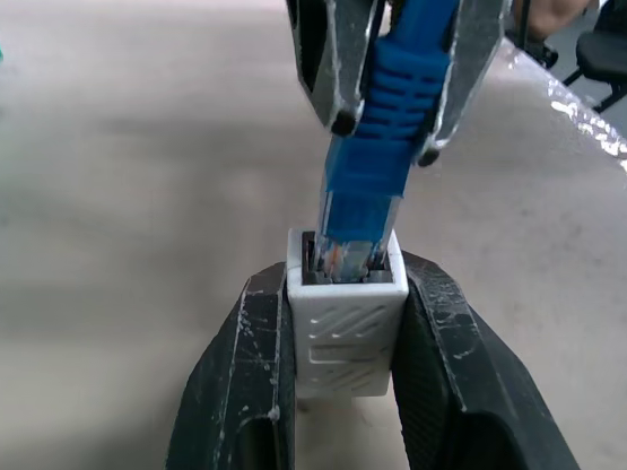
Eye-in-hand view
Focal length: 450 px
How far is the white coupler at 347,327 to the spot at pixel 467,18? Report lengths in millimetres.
53 millimetres.

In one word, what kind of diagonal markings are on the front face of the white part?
stripes

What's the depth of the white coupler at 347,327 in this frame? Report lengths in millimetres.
82 millimetres.

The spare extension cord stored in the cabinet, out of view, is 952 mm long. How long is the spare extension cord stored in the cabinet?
952 mm

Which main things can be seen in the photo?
gripper jaws, blue cable plug, white connector, table, chair

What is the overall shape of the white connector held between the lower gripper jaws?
a rectangular block

